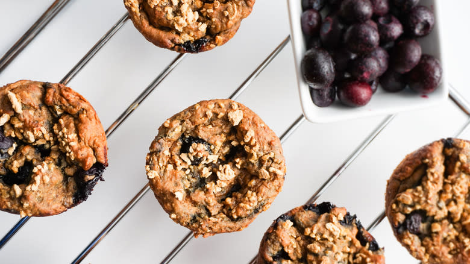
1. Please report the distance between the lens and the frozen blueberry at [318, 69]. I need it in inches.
The depth is 12 in.
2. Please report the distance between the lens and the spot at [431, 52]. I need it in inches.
The depth is 13 in.
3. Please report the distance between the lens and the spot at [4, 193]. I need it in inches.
The depth is 13 in.
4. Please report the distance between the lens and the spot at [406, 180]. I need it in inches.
The depth is 13 in.
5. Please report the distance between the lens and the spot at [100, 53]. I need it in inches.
The depth is 15 in.
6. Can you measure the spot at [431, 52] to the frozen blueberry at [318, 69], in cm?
Roughly 6 cm.
